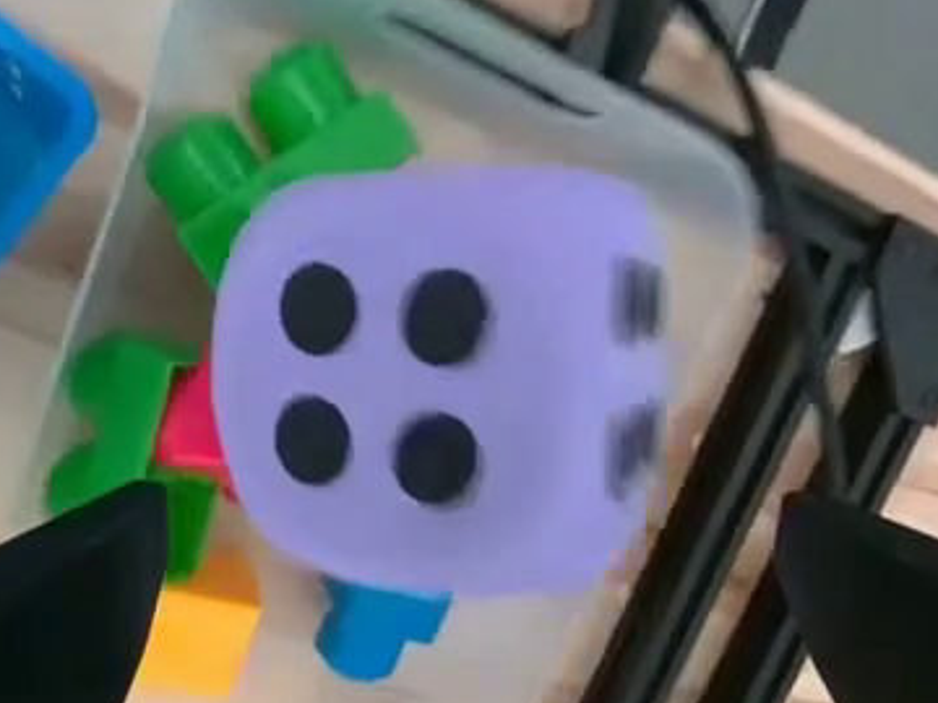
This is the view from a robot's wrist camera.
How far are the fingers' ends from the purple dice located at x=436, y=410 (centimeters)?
Looks like 4.4 centimeters.
